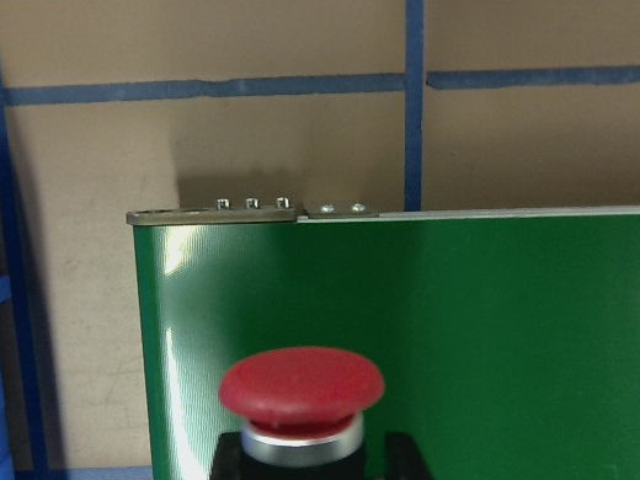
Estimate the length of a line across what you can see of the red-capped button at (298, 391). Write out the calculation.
Physical span ≈ 4.4 cm
Endpoints: (219, 391), (383, 391)
Span in pixels = 383 − 219 = 164 px
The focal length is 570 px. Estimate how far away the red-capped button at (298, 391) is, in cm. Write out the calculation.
Distance = focal length × physical span ÷ span in pixels = 570 × 4.4 ÷ 164 = 15.3 cm
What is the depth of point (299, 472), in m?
0.133
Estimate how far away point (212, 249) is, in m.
0.272
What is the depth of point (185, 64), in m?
0.323
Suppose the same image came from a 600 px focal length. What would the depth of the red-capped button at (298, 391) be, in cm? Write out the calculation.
Distance = focal length × physical span ÷ span in pixels = 600 × 4.4 ÷ 164 = 16.1 cm
